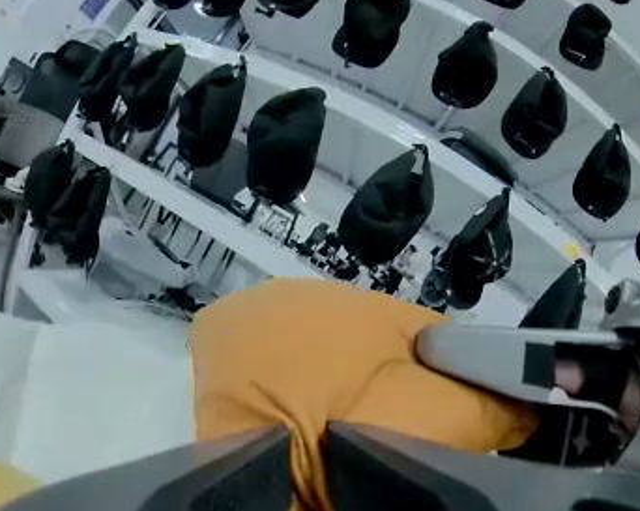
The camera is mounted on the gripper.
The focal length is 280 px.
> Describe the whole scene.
Dark gripper jaws at the bottom pinch an orange fabric item, and another gripper-like tool reaches in from the right. Behind them, rows of black caps hang from white rails that look curved in the wide-angle view. A white surface is at the lower left, and various small items are cluttered in the background.
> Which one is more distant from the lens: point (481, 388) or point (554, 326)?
Point (554, 326) sits farther back.
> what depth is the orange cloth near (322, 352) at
Maybe 12.6 cm.
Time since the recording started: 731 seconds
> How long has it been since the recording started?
It has been 731 seconds since the recording started.
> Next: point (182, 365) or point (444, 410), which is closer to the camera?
It looks like point (444, 410) is nearer.
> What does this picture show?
A gripper is holding a piece of orange fabric in front of white racks hung with many black caps.
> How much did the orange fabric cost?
I can't tell its price from the photo.
